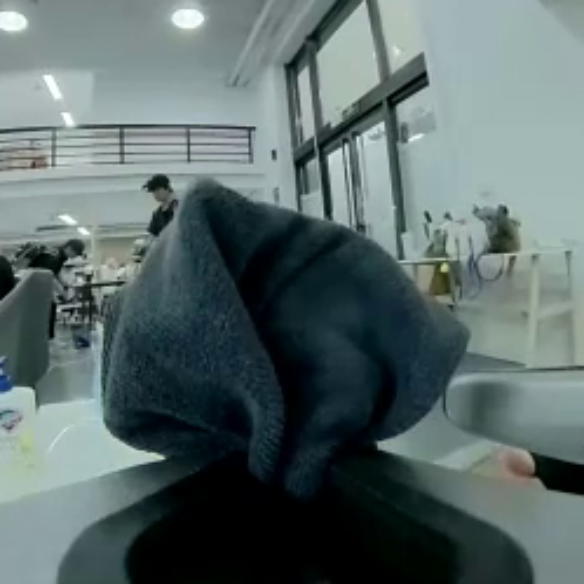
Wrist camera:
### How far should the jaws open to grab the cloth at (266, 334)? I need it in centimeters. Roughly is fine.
About 7 cm, judging by the image.

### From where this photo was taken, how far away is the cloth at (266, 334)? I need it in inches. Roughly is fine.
Its depth is about 4 in.

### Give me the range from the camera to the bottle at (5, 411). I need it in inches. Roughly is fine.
About 17 in.

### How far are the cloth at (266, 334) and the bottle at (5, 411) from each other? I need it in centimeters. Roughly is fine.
Around 56 cm, point to point.

